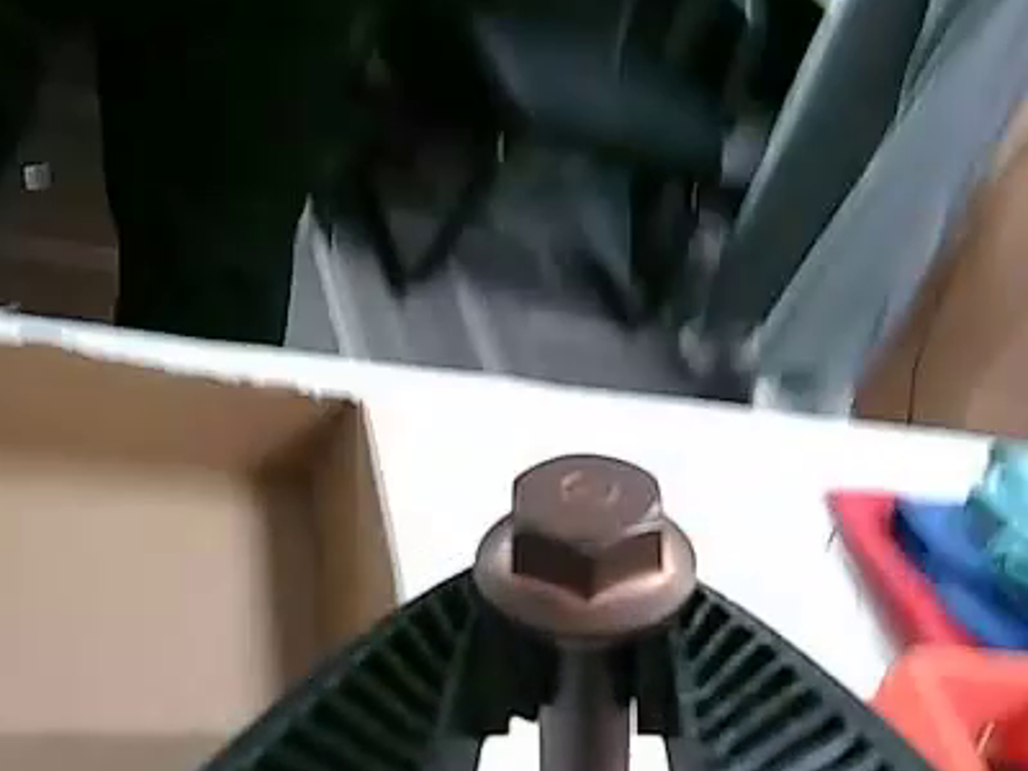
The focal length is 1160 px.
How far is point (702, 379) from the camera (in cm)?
194.2
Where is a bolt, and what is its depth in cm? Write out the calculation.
Location: (582, 528)
Edges: (512, 526), (661, 526)
Apparent span = 661 - 512 = 149 px
Real span ≈ 1.5 cm
Distance = focal length × real span / apparent span = 1160 × 1.5 / 149 = 11.7 cm
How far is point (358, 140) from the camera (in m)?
1.999
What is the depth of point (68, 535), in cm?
39.5
